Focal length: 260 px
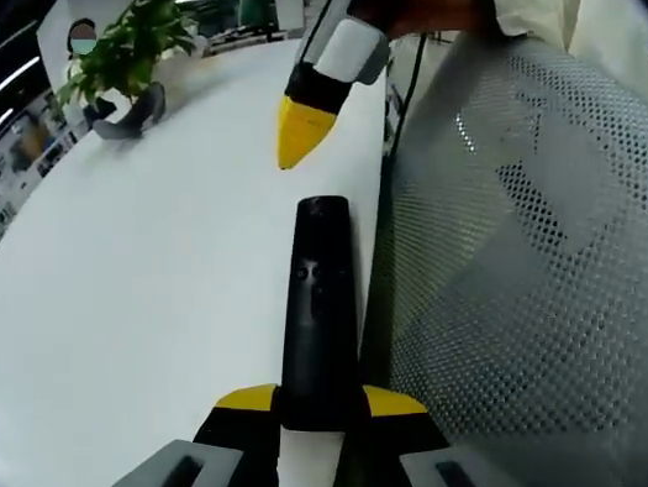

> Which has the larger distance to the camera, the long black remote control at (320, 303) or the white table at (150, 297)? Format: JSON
{"value": "white table"}
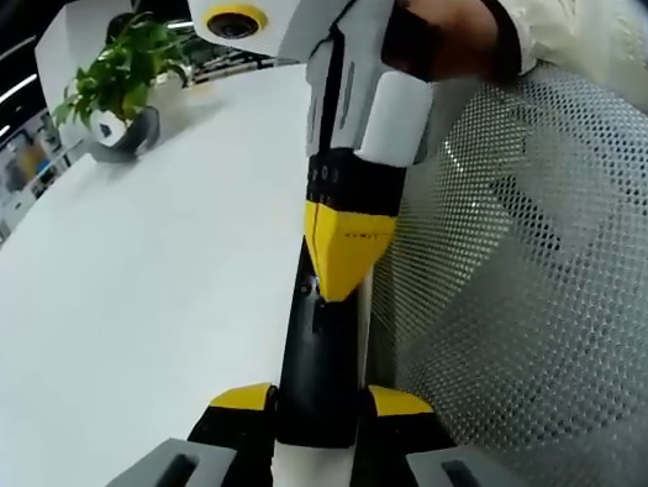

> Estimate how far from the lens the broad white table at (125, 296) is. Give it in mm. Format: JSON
{"value_mm": 170}
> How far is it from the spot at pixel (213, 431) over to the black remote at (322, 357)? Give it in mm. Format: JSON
{"value_mm": 55}
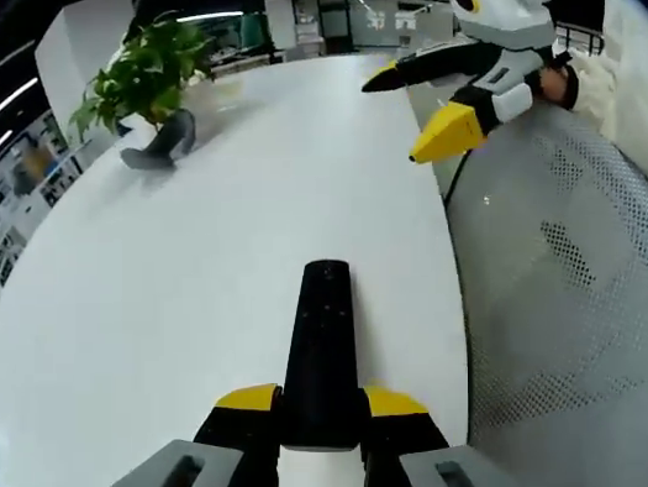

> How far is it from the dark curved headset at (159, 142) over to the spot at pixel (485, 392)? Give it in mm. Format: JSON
{"value_mm": 646}
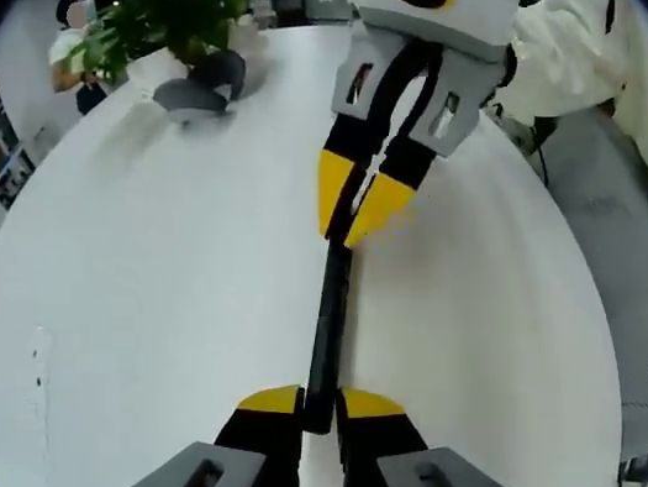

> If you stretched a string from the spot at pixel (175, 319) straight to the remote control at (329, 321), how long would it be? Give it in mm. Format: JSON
{"value_mm": 118}
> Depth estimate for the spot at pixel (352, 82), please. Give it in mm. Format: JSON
{"value_mm": 124}
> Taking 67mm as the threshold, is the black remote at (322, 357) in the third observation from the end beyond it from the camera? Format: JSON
{"value": true}
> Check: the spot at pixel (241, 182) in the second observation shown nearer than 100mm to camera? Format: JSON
{"value": false}
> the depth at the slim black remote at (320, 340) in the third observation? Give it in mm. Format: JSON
{"value_mm": 127}
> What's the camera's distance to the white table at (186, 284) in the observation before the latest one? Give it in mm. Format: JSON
{"value_mm": 235}
